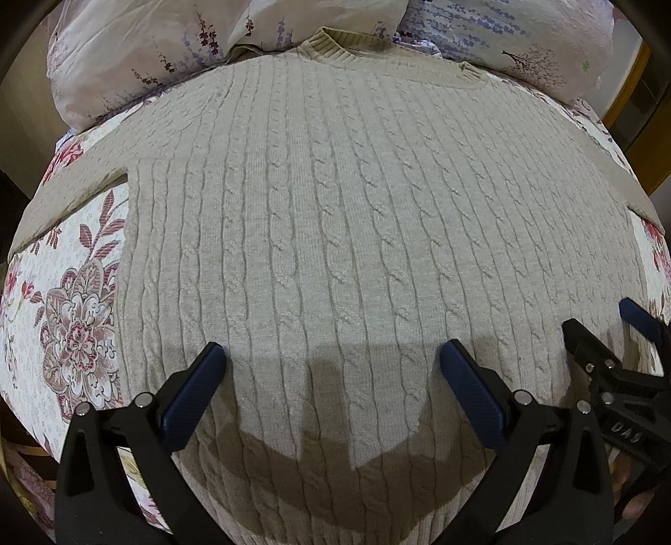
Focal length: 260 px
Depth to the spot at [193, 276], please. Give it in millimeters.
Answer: 118 millimeters or so.
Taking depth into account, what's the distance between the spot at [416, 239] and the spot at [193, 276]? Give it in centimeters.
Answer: Around 11.5 centimeters, point to point.
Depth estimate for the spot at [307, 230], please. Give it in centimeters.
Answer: The camera is 12.7 centimeters from the spot at [307, 230].
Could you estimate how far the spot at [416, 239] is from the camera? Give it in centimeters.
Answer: I'd say 12.6 centimeters.
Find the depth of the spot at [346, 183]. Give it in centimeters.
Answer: It's 13.8 centimeters away.
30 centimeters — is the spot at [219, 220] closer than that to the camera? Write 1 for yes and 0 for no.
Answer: 1
